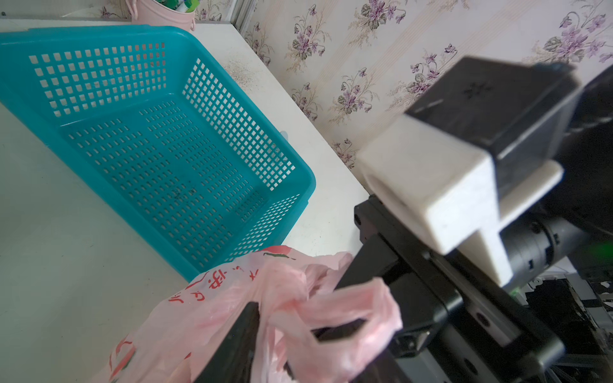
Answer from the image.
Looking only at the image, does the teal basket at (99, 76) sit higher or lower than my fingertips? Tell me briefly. The teal basket at (99, 76) is higher in the image.
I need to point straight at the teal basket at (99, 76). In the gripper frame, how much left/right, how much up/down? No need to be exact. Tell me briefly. The gripper should go 11 in left and 3 in up.
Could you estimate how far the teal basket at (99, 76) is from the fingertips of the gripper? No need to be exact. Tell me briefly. The fingertips are 16 in from the teal basket at (99, 76).
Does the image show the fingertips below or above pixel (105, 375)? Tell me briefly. In the image, the fingertips are above pixel (105, 375).
